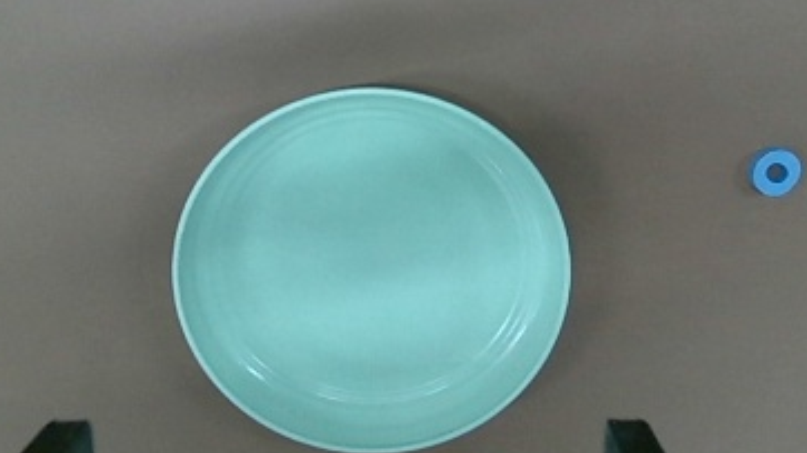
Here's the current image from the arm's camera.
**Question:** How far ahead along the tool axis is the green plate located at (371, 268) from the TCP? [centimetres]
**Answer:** 28.3 cm

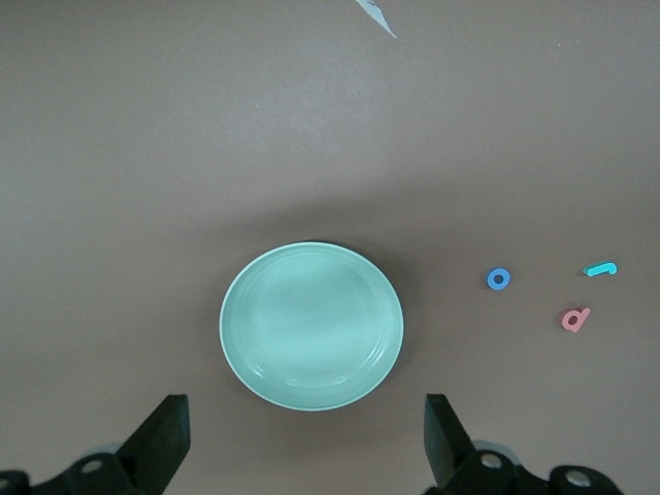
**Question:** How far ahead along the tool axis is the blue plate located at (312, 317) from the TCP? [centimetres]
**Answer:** 28.2 cm

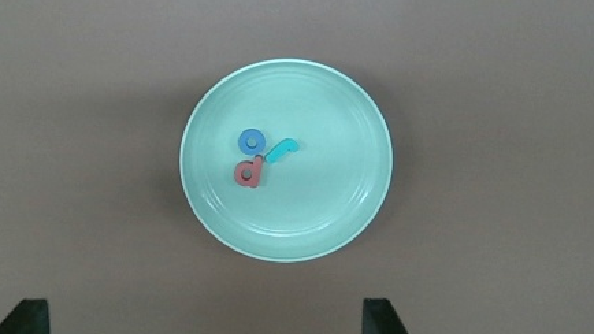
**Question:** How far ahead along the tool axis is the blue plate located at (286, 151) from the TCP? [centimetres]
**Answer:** 34.5 cm

